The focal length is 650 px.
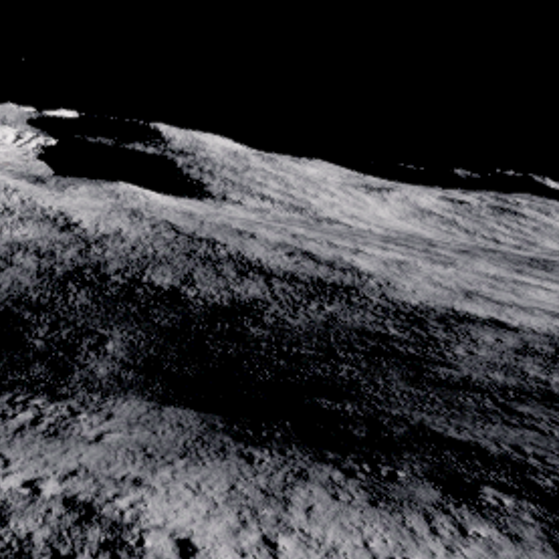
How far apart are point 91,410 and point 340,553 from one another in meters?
22.5

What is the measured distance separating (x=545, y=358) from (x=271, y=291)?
106ft

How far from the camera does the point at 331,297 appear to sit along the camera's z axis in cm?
7684

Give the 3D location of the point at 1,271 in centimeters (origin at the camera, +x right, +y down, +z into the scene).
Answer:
(-3239, -65, 7235)

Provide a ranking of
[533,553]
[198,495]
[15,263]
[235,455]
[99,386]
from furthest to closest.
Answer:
[15,263] > [99,386] > [235,455] > [198,495] > [533,553]

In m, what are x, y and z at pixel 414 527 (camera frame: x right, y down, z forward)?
(4.67, 8.85, 22.56)

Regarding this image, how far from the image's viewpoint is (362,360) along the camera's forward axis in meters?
50.7

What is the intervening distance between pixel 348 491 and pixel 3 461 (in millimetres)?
14980

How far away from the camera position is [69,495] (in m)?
23.1

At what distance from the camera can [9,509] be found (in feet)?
68.8

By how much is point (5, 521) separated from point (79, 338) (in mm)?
36220

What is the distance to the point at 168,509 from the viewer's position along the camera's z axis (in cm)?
2250

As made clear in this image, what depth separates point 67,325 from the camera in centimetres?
5816

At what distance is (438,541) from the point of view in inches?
845

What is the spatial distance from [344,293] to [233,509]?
58054 millimetres

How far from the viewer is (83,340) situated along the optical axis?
54.4 meters

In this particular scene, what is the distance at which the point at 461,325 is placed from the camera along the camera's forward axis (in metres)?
67.3

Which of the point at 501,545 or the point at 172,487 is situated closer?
the point at 501,545

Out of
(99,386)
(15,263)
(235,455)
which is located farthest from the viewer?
(15,263)

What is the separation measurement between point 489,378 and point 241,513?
29.2m

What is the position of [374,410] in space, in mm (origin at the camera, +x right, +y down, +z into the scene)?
(5475, 7994, 38469)
